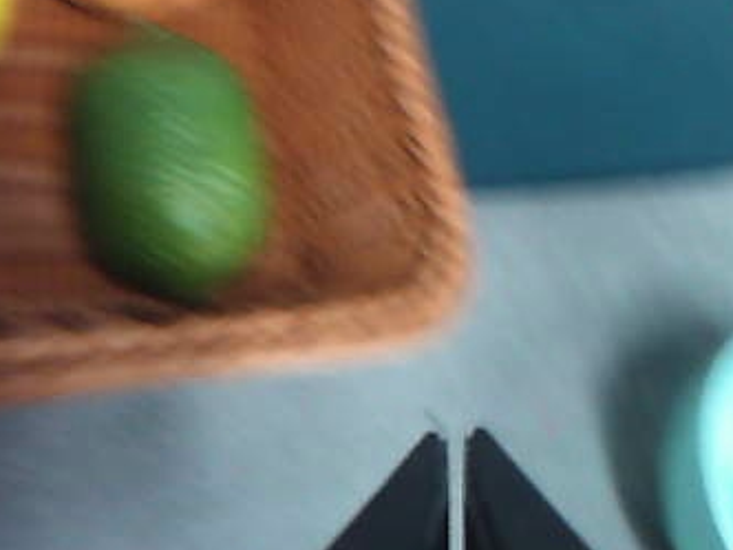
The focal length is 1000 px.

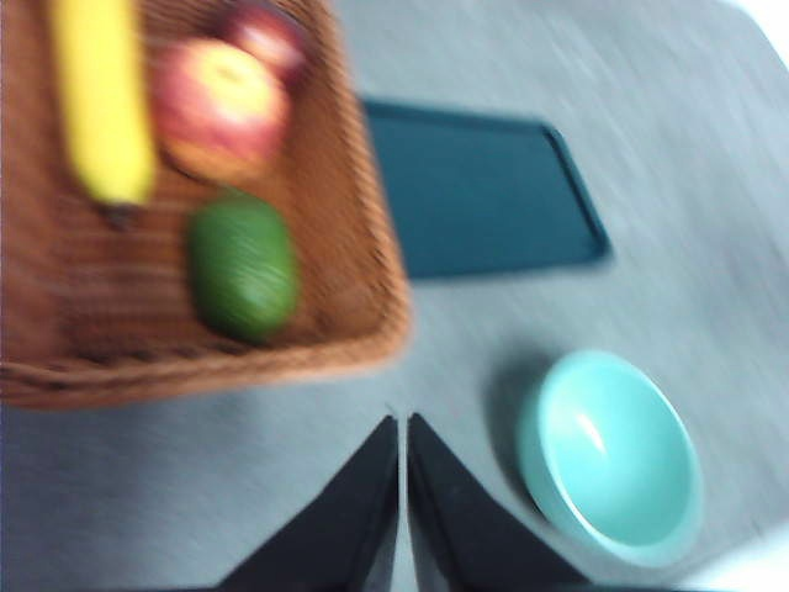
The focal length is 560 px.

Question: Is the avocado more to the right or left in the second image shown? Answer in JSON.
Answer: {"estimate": "left"}

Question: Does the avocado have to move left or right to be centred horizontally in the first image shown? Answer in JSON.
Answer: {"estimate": "right"}

